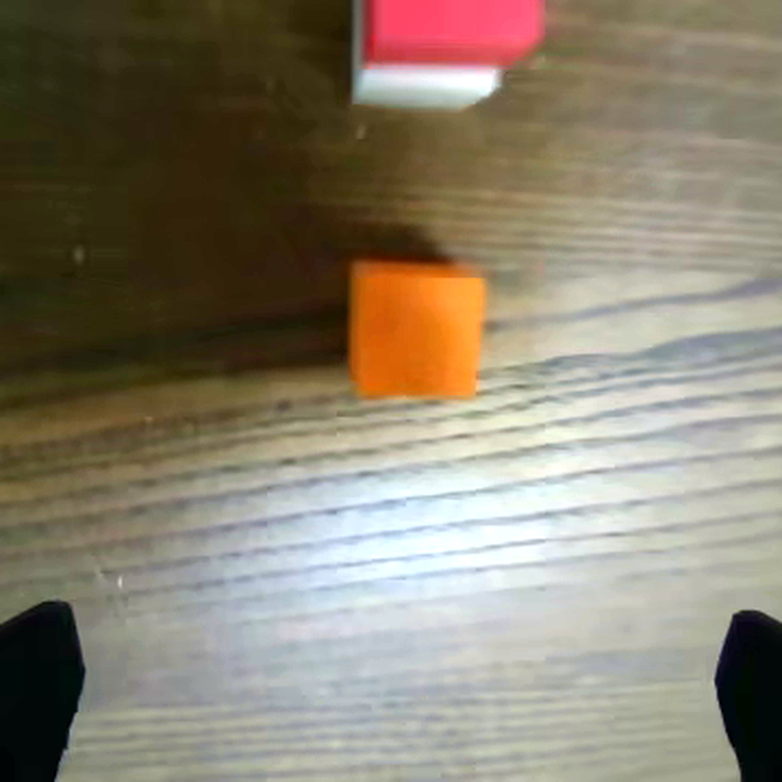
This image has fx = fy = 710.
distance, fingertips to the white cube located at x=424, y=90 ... 10.6 cm
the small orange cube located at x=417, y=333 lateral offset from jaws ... Right: 0.1 cm
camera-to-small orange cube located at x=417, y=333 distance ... 14.5 cm
